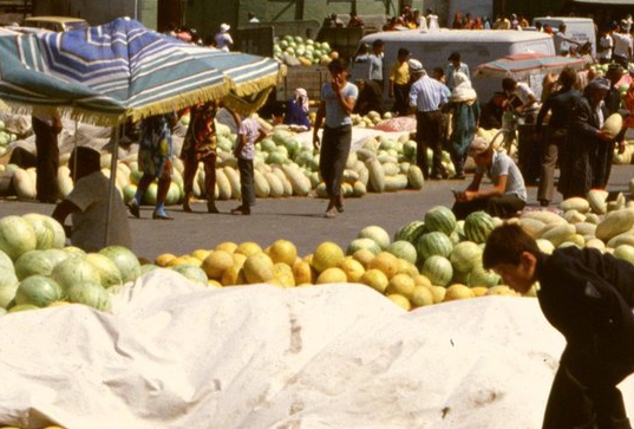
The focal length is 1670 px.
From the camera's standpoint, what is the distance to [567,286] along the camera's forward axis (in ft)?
22.4

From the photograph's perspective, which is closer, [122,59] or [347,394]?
[347,394]

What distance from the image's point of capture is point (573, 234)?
14148 mm

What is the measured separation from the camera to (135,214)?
58.6 feet

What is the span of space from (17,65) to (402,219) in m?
7.49

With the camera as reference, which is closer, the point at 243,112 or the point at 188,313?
the point at 188,313

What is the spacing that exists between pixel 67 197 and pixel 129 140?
39.3ft

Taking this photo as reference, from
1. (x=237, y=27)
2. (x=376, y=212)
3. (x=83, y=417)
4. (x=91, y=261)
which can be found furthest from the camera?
(x=237, y=27)

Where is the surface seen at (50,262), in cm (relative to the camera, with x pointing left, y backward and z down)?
(148, -934, 27)

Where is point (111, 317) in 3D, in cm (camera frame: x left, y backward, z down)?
(100, -812, 50)

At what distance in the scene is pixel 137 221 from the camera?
17.5 meters

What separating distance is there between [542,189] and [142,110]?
8227 millimetres

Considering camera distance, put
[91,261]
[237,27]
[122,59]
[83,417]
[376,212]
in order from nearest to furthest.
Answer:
[83,417] → [91,261] → [122,59] → [376,212] → [237,27]

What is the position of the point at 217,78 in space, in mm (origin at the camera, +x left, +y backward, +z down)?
(732, -12464, -1002)

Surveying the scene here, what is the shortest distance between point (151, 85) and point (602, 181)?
28.3 feet

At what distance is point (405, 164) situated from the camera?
2321 cm

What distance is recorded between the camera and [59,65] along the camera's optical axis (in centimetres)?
1228

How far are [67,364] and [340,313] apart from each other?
4.60 ft

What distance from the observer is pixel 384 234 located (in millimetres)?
12868

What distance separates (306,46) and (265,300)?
3082 cm

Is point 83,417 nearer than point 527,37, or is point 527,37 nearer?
point 83,417

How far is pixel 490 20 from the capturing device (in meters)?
52.1

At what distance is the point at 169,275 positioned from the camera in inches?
360
